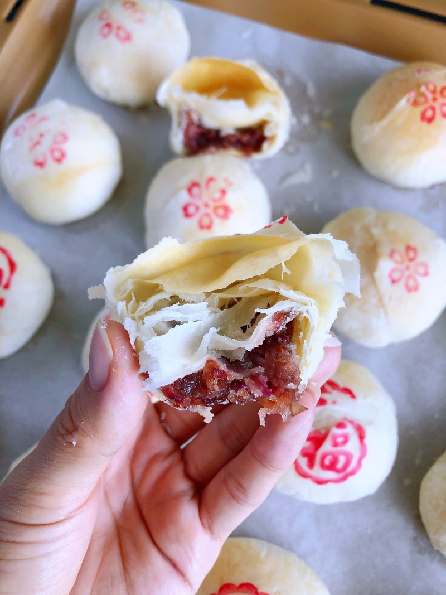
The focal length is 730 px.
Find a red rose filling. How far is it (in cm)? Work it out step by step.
Pixel: (246, 375)
Endpoints: (170, 400), (296, 358)
Apparent size = sqrt((296 - 170)**2 + (400 - 358)**2) = 133 px
Actual size ~ 3.9 cm
Depth = focal length * actual size / apparent size = 730 * 3.9 / 133 = 21.4 cm
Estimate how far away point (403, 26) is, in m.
0.356
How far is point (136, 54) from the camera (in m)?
0.355
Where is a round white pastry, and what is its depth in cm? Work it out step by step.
Pixel: (346, 440)
Endpoints: (319, 503), (374, 376)
Apparent size = sqrt((374 - 319)**2 + (503 - 376)**2) = 138 px
Actual size ~ 5.9 cm
Depth = focal length * actual size / apparent size = 730 * 5.9 / 138 = 31.2 cm
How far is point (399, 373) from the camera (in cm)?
34.3
